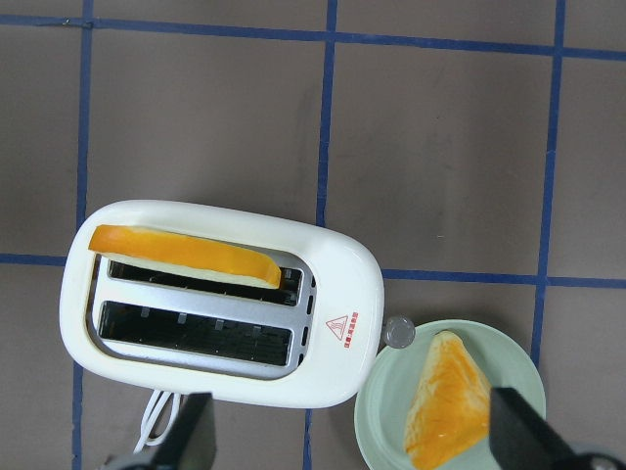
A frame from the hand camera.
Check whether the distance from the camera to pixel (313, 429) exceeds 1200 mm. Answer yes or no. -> no
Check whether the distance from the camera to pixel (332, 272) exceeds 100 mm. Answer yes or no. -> yes
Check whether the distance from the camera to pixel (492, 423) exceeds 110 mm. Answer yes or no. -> yes
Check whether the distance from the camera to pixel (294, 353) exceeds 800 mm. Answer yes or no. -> no
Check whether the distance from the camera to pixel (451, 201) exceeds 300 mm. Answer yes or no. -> yes
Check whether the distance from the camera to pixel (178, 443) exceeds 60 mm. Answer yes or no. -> yes
